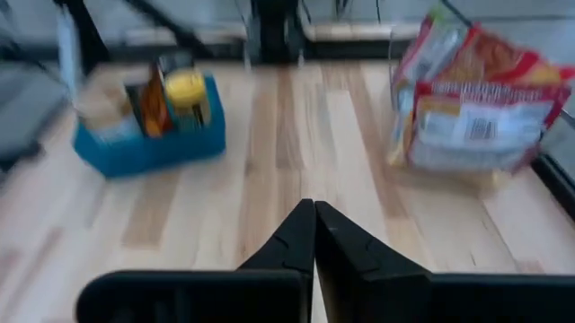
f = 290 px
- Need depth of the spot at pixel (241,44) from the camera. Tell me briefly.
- That's 61.8cm.
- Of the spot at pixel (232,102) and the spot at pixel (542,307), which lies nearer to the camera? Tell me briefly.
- The spot at pixel (542,307) is nearer.
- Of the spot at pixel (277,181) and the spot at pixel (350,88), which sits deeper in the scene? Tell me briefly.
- The spot at pixel (350,88) is more distant.
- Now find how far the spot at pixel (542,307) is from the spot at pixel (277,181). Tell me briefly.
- Close to 35.9cm.
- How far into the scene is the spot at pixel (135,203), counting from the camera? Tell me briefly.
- 36.8cm, roughly.
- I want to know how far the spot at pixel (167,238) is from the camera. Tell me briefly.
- It's about 33.6cm away.
